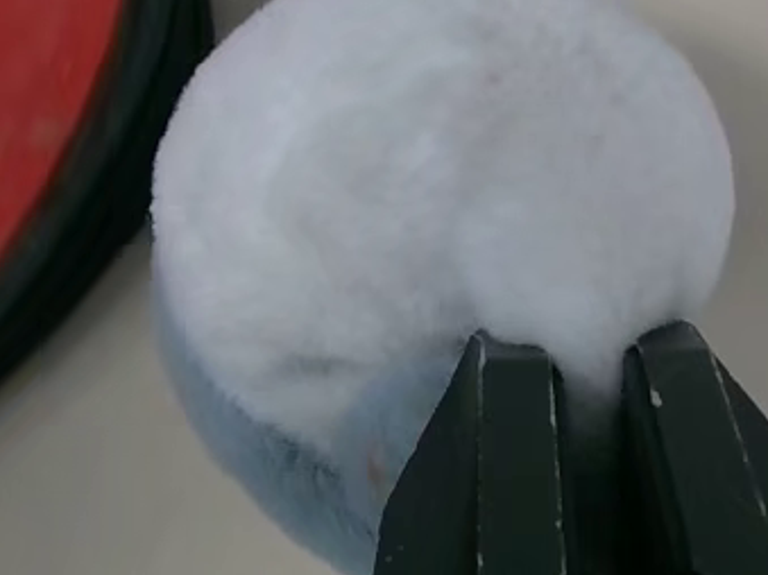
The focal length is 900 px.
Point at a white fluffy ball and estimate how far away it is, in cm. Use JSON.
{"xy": [431, 155], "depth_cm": 9.0}
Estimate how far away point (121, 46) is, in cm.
16.9
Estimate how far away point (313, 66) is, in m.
0.095
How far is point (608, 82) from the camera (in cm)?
9.3
